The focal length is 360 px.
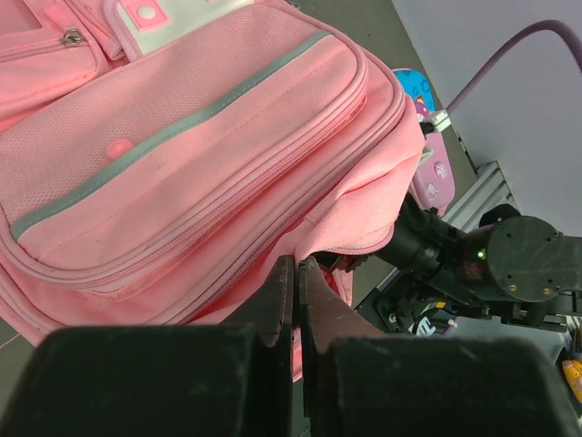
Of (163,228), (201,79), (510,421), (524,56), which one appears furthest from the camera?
(524,56)

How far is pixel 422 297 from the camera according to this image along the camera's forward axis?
20.87 inches

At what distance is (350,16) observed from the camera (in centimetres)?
54.9

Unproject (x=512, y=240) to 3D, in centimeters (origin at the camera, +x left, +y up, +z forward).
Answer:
(-14.6, -1.5, 23.7)

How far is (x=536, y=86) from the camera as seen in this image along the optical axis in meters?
0.571

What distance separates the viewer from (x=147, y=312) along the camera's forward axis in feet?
0.536

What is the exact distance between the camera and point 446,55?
2.093 ft

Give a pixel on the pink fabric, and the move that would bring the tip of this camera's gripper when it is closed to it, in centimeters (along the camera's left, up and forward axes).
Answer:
(314,238), offset (-0.7, 1.1, -0.5)

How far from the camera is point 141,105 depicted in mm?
209

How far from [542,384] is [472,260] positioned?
249 millimetres

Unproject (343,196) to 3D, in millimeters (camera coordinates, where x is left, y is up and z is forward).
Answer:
(-22, 10, 162)

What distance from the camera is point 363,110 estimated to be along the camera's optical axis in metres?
0.200

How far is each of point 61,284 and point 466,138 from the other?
0.735 m

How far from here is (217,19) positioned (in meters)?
0.244

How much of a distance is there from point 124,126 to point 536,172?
0.712 metres

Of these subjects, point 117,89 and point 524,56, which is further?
point 524,56

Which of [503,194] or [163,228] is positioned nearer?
[163,228]

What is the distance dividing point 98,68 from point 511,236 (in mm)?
307
